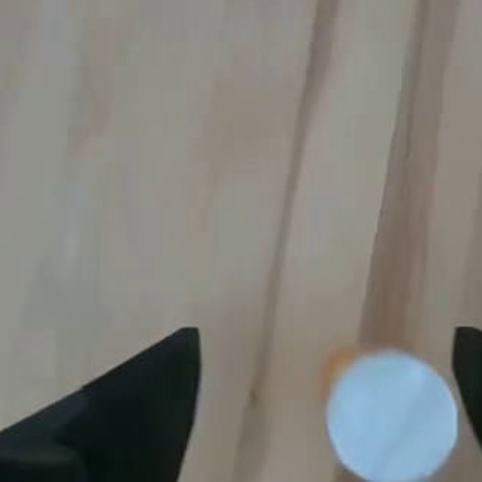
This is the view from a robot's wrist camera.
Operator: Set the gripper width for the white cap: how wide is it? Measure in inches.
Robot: 1.8 inches
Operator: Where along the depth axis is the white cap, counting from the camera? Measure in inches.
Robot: 6.7 inches
